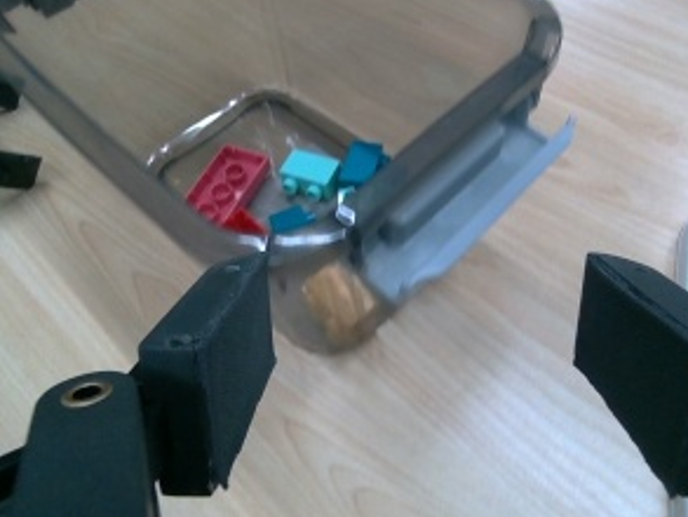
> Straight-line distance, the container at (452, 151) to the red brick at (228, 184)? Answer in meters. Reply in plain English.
The segment joining the container at (452, 151) and the red brick at (228, 184) has a length of 0.179m.
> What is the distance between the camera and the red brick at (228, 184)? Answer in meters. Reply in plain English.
The estimated depth of the red brick at (228, 184) from the camera is 0.309m.
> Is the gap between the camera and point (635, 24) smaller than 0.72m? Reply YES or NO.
YES.
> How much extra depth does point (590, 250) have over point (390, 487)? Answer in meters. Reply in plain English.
Point (590, 250) sits deeper in the scene than point (390, 487), by 0.049m.
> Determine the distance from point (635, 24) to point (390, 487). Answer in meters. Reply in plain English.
The distance of point (635, 24) from point (390, 487) is about 0.374m.
